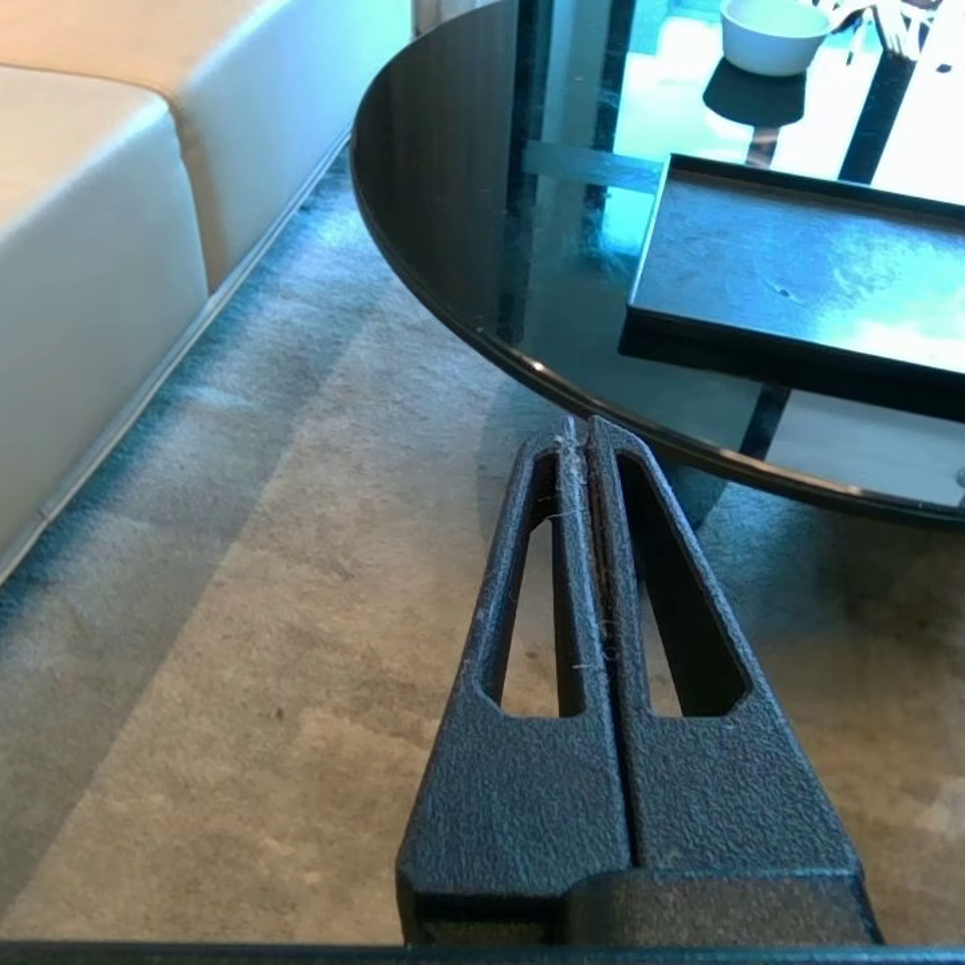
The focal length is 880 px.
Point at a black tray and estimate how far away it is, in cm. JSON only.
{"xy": [842, 290], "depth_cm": 67.1}
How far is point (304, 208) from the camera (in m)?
1.540
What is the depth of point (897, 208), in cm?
76.0
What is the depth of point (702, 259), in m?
0.689
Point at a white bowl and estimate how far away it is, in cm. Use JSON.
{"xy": [782, 42], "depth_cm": 92.9}
